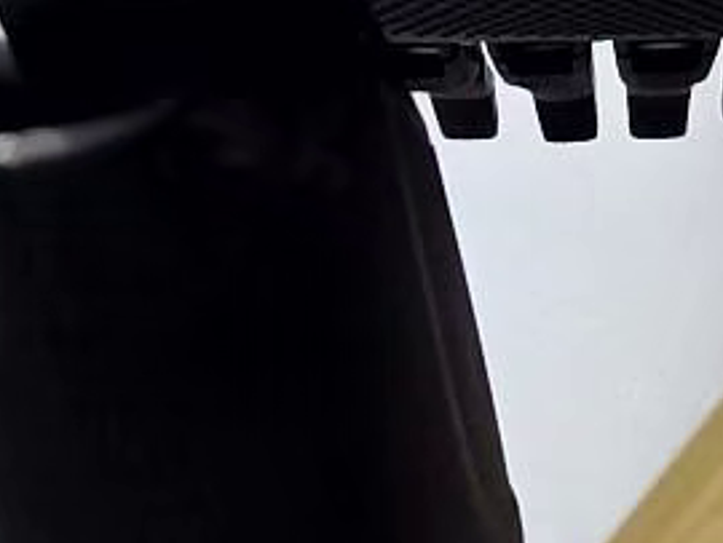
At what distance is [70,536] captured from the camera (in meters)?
0.056

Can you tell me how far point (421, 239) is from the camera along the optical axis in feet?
0.203

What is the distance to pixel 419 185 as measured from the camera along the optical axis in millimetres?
64

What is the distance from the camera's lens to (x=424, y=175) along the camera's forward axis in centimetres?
6.5

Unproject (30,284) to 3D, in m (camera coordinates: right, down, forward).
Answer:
(-0.018, 0.001, 0.052)

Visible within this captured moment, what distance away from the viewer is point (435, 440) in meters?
0.062

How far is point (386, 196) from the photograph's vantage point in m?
0.058

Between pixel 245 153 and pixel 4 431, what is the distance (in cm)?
2.1

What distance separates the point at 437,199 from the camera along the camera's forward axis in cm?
6.9

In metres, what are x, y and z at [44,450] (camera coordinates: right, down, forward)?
(-0.018, 0.010, 0.054)

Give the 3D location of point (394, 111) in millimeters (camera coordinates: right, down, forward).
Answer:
(2, -12, 62)

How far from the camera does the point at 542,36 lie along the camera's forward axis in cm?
7.4

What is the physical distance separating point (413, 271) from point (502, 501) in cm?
2.9

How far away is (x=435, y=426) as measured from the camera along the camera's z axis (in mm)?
62
